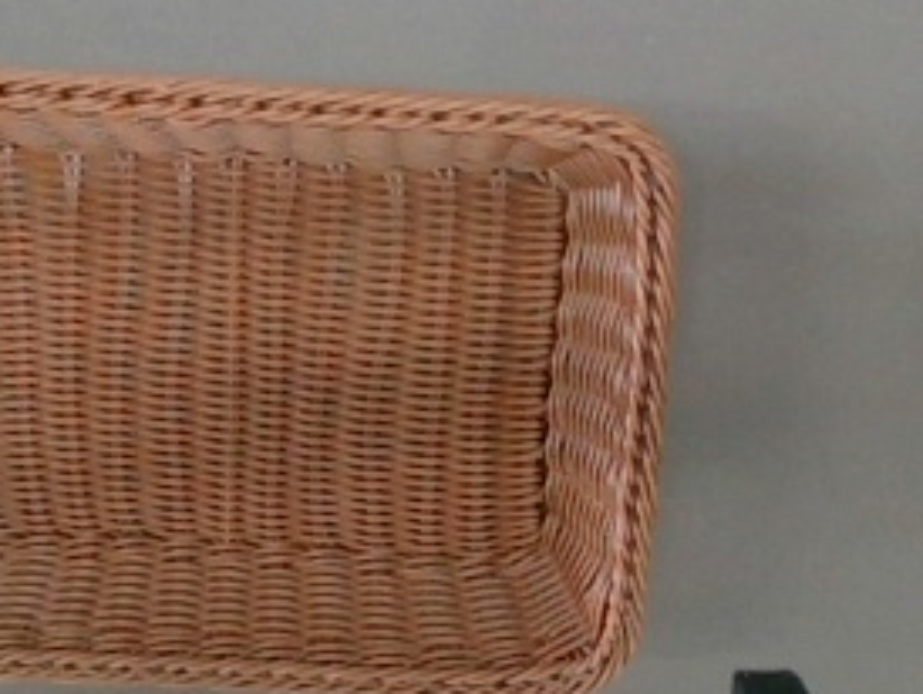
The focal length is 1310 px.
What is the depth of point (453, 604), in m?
0.548
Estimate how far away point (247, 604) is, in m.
0.542
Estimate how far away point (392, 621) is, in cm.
53.7
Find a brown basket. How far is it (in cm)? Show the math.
Location: (163, 379)
Opposite edges: (186, 682), (215, 83)
Size in the image = √((215 - 186)² + (682 - 83)²) = 600 px
True size ≈ 23.8 cm
Distance from the camera = focal length × true size / size in the image = 1310 × 23.8 / 600 = 52.0 cm
